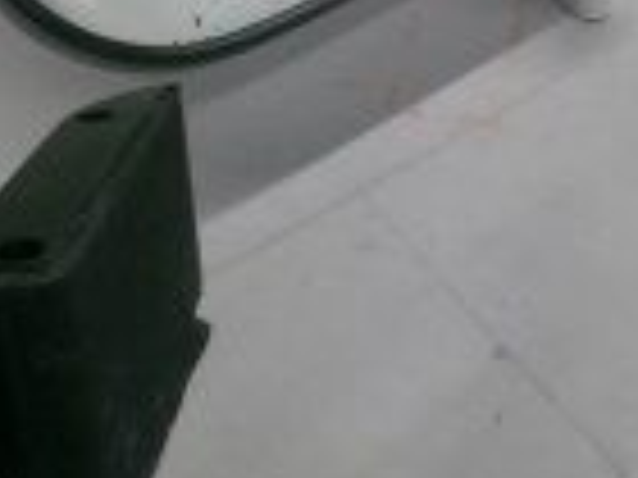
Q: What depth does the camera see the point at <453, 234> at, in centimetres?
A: 18 centimetres
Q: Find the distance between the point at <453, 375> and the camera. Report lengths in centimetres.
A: 17 centimetres
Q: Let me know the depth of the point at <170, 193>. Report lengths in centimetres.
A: 11 centimetres
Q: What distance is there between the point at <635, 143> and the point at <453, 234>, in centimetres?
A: 5 centimetres
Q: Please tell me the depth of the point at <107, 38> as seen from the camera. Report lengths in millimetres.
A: 165 millimetres
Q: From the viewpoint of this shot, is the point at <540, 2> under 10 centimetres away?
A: No
